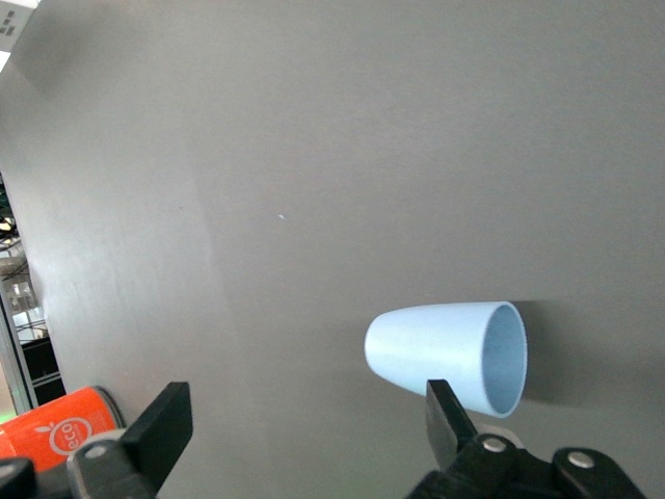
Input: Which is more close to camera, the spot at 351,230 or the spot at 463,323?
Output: spot at 463,323
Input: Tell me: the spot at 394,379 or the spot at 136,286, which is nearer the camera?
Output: spot at 394,379
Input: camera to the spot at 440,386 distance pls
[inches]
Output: 5.5
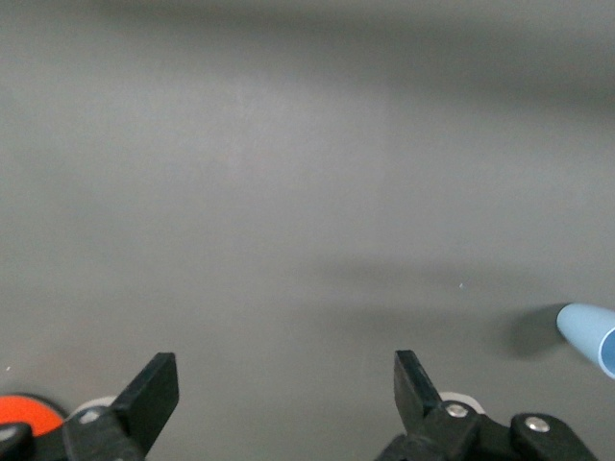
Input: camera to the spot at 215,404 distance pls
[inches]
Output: 23.3
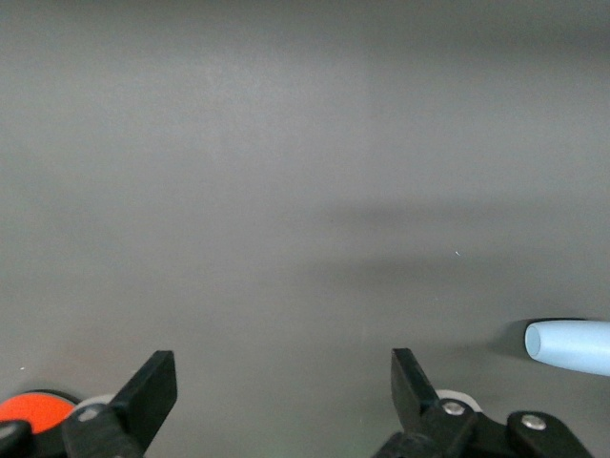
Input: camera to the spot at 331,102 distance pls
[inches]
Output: 19.4
